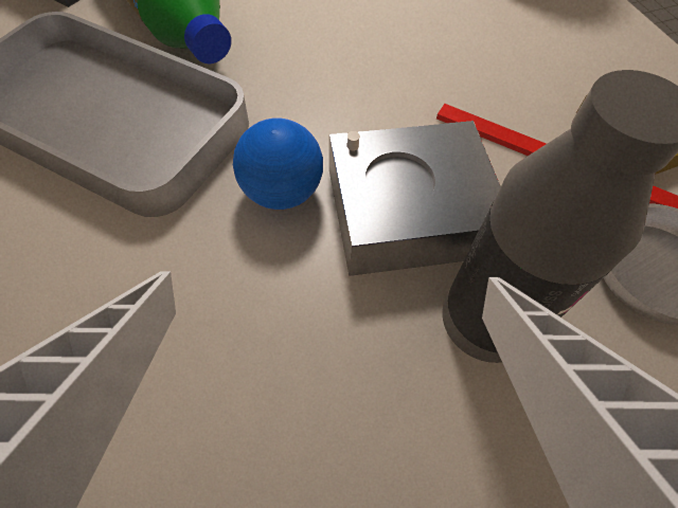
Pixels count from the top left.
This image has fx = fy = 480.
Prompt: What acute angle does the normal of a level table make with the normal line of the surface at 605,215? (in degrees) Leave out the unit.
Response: 67

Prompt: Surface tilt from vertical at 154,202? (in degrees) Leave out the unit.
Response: 0

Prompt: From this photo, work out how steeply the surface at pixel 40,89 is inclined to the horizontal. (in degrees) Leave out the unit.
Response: 0

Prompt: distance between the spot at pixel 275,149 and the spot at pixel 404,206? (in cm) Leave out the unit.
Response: 7.7

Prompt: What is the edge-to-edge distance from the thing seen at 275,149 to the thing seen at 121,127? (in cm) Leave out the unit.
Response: 2.2

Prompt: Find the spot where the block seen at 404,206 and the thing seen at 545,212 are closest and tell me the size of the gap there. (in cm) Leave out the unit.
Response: 1.2

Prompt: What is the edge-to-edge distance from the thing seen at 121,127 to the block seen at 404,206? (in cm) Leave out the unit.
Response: 6.6

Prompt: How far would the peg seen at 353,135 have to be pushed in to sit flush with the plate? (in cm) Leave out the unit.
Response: 0.8

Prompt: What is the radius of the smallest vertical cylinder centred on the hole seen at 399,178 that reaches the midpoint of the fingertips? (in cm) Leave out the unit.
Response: 12.0

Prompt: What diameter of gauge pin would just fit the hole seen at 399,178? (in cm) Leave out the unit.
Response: 4.1

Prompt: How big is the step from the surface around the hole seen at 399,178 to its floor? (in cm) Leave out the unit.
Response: 0.4

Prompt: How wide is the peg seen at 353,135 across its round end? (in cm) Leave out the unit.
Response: 0.8

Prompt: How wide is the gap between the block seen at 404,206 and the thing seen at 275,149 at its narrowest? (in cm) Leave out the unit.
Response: 0.6

